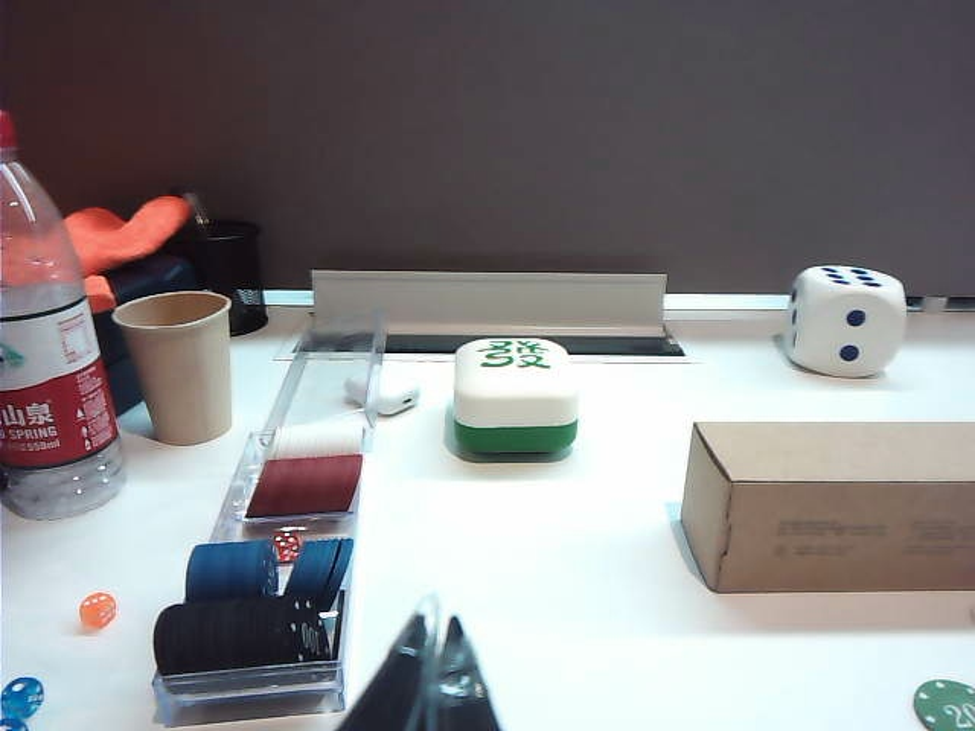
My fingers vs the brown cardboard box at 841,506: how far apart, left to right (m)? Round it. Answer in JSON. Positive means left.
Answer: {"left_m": -0.18}
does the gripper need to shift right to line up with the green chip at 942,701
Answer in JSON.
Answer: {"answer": true}
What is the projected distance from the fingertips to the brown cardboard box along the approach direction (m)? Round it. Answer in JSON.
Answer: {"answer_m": 0.20}
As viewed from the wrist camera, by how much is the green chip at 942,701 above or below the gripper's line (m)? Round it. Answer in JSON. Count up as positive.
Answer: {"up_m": -0.19}
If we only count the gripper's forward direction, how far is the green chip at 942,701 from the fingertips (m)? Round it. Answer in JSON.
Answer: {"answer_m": 0.13}
